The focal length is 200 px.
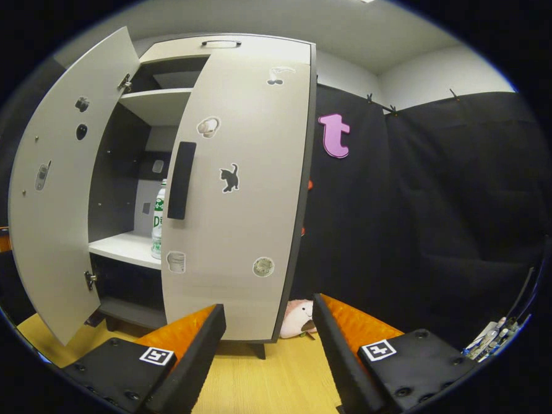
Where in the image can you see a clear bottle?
(158,219)

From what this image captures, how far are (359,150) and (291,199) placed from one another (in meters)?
0.80

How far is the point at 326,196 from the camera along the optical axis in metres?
0.93

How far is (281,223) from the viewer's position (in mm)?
394

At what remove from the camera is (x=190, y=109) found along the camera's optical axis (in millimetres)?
342

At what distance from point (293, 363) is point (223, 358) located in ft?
0.72

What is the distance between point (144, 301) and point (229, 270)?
37.8 centimetres

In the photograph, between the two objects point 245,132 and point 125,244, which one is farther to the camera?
point 125,244

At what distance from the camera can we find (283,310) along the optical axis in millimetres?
405

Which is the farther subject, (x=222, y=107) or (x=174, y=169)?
(x=222, y=107)

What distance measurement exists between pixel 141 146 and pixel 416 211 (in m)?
1.31

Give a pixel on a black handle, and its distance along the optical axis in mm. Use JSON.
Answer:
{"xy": [181, 179], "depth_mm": 307}

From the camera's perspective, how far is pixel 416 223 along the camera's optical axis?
2.788ft

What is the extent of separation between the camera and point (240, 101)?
36.3 cm

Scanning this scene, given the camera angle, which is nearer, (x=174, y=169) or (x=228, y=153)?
(x=174, y=169)

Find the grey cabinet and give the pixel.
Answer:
(228,46)

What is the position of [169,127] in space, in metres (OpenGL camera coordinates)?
(-0.403, 0.359, -0.624)

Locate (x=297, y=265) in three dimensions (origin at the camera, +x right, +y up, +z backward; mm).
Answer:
(105, -317, -900)

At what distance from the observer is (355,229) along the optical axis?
96.0 cm

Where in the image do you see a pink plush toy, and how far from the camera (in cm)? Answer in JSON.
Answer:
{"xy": [299, 318], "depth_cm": 59.2}

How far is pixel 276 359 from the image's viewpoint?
1.473 ft
